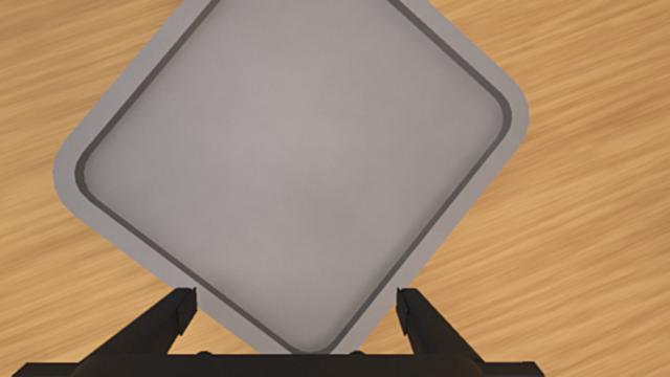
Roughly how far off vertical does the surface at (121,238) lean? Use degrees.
About 90 degrees
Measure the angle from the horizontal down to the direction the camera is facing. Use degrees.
About 83 degrees
